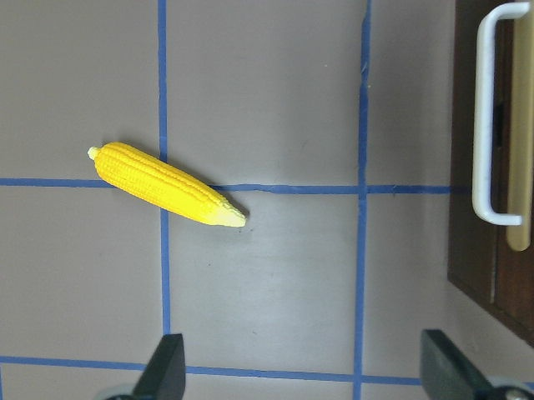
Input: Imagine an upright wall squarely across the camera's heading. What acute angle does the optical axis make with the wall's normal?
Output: 80°
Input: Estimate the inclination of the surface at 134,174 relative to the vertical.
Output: 86°
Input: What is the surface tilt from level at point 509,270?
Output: 88°
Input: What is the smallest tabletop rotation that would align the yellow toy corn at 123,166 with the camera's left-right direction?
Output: 26°
